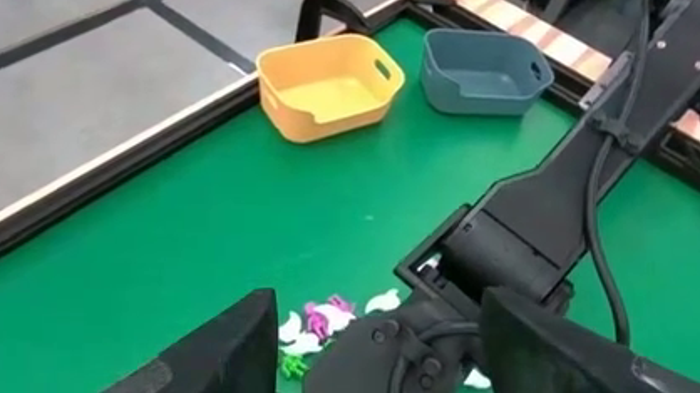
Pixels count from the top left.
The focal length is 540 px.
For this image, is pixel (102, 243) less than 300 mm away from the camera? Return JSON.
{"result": false}
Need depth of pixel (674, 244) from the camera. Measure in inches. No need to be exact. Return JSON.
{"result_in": 25}
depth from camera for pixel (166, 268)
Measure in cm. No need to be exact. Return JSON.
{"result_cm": 48}
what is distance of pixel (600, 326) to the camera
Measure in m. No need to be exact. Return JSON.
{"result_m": 0.53}
